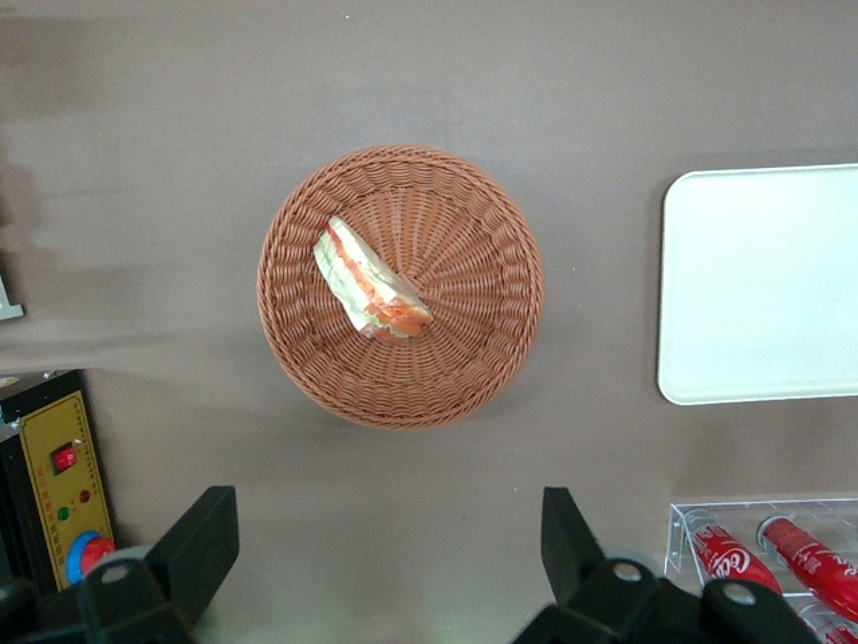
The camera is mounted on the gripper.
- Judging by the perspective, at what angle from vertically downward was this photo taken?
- 10 deg
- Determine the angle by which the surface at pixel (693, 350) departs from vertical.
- 90 deg
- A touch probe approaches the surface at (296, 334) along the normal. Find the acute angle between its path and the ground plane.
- 33 deg
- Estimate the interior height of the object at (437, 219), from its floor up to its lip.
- 4.5 centimeters
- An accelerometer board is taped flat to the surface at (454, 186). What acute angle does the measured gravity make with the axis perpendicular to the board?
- 59 deg
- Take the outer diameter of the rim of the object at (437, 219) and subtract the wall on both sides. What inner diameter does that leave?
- 27.4 centimeters
